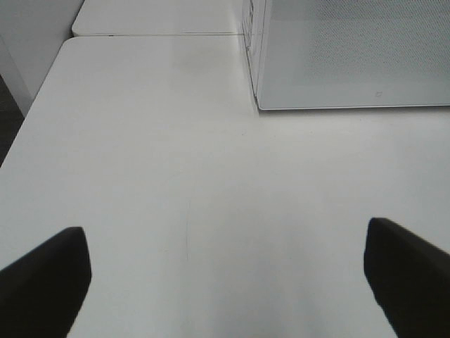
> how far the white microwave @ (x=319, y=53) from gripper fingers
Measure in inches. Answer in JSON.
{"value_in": 15.2}
